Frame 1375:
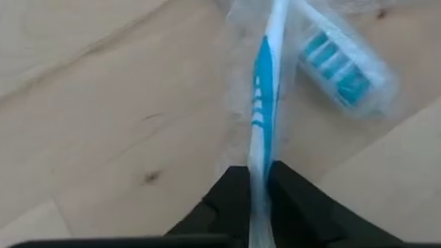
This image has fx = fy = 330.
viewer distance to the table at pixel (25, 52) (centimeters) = 13.5
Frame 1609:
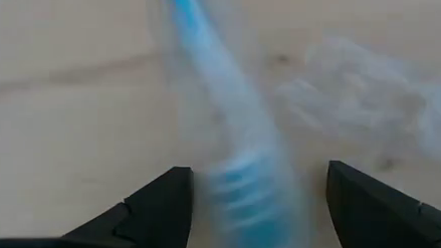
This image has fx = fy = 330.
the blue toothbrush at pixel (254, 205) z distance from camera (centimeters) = 10.8
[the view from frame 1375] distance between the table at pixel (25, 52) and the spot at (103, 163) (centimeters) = 5.9
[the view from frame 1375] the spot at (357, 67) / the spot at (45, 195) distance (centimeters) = 12.4
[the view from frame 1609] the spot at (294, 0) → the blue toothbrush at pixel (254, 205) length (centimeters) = 7.5
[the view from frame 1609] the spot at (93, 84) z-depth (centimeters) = 11.5
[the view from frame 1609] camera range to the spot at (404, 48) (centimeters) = 11.4
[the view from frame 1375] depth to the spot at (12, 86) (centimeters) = 13.2
